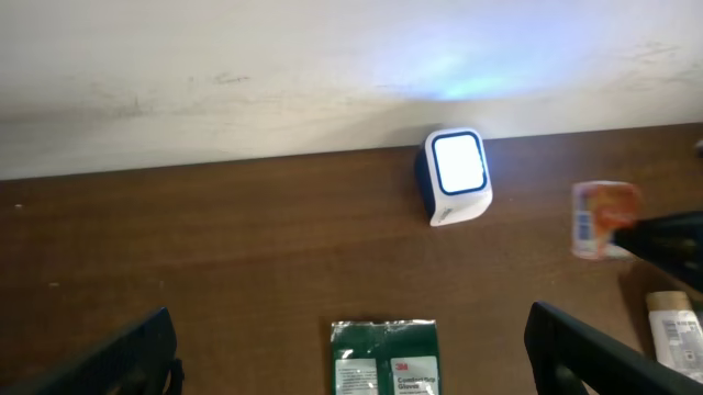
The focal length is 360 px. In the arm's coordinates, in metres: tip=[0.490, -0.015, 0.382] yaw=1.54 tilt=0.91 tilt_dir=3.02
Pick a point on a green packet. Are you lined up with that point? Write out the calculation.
Green packet: pixel (385, 352)
Going straight down, the gripper lands at: (314, 359)
Error right in the image: about 0.089 m
Error up in the image: about 0.009 m
Image right, in the arm's axes = (cos(yaw), sin(yaw)) = (cos(1.54), sin(1.54)) = (0.031, 1.000)
Image up, in the arm's axes = (-sin(yaw), cos(yaw)) = (-1.000, 0.031)
Move = error right * image right + error up * image up = 0.089 * (0.031, 1.000) + 0.009 * (-1.000, 0.031) = (-0.006, 0.089) m
Goal = tip + move = (0.490, -0.015) + (-0.006, 0.089) = (0.484, 0.074) m
Length of the move = sqrt((-0.006)^2 + 0.089^2) = 0.089 m
Lined up (within 0.02 m)? 0.089 >= 0.02, so no
